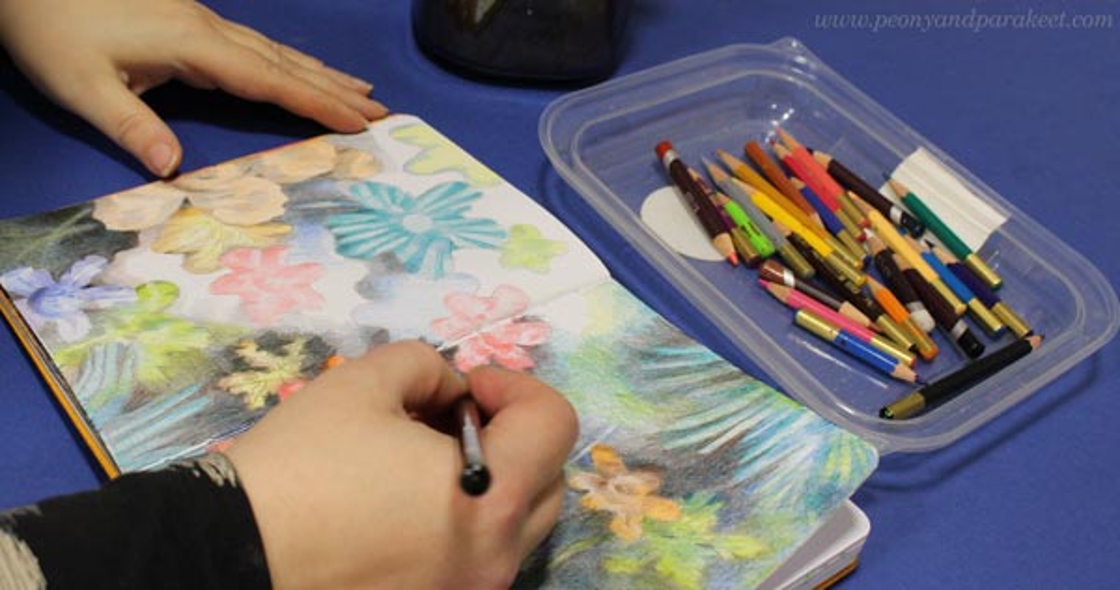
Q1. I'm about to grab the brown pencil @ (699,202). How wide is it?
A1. 0.7 cm.

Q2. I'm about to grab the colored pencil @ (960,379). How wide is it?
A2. 0.8 cm.

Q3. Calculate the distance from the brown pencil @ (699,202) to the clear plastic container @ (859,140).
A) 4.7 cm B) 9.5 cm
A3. B

